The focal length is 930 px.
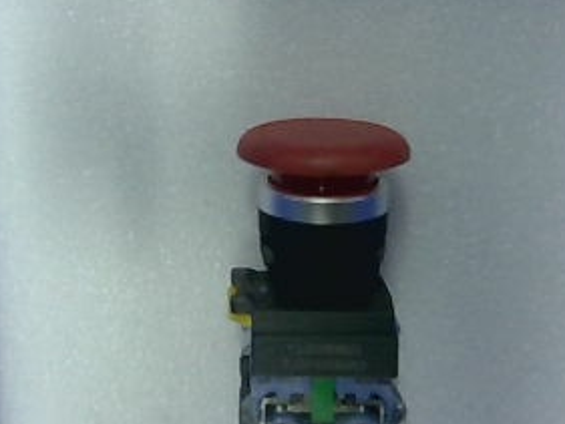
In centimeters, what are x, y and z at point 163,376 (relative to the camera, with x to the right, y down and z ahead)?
(-3.0, 4.2, 24.1)

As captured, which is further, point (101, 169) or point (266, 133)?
point (101, 169)

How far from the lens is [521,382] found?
24.4 centimetres

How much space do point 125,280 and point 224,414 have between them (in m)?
0.043

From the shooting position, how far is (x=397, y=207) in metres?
0.233

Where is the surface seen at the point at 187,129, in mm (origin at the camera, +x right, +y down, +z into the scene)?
(-23, -20, 227)

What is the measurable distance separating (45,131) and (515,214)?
118 millimetres

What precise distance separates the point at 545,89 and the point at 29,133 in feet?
0.414

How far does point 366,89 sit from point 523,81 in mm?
38

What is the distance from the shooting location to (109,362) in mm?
239

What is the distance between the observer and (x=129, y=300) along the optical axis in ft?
0.774

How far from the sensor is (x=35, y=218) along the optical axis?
230 mm

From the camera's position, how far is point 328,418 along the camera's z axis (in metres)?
0.214

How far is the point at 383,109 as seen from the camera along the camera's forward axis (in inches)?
8.95

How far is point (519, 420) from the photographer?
246 mm

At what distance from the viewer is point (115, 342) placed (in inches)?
9.38

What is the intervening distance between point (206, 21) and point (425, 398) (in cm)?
11.0

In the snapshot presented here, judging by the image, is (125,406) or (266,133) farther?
(125,406)

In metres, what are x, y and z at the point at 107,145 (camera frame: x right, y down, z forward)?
(-0.043, -0.016, 0.227)
